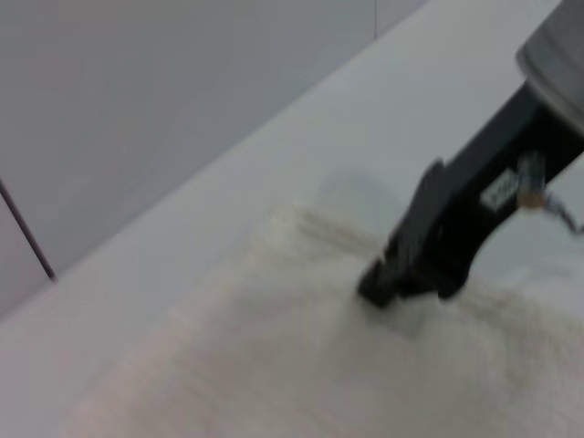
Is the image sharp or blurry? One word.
Blurry
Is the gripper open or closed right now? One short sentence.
It looks closed, with its tips pressed together at the cloth.
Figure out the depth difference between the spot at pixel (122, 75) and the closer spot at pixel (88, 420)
By about 5.4 cm.
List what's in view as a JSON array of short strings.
["black and grey gripper", "off-white fuzzy cloth", "white surface", "light grey panel"]
